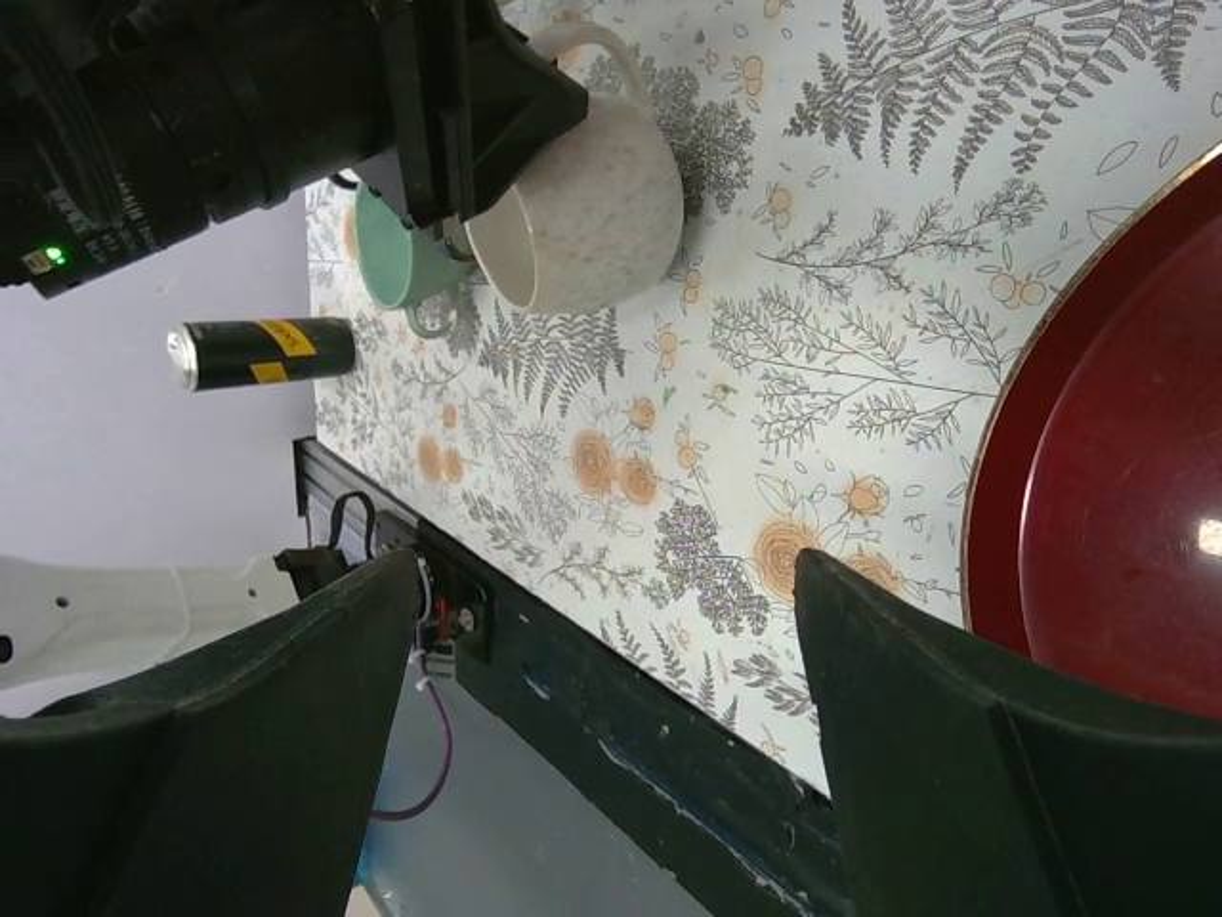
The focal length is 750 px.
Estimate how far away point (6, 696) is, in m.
0.680
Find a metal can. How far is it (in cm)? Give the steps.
Pixel: (218, 354)
Edges: (173, 358), (354, 347)
Span in the image = sqrt((354 - 173)**2 + (358 - 347)**2) = 181 px
True span ~ 14.8 cm
Depth = focal length * true span / span in the image = 750 * 14.8 / 181 = 61.3 cm
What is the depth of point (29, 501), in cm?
70.1
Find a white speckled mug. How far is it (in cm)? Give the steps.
Pixel: (583, 234)
Edges: (546, 312), (633, 59)
Span in the image = sqrt((633 - 546)**2 + (312 - 59)**2) = 268 px
True span ~ 11.3 cm
Depth = focal length * true span / span in the image = 750 * 11.3 / 268 = 31.6 cm
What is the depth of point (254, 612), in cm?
50.9
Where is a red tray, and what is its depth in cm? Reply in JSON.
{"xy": [1093, 545], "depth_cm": 25.0}
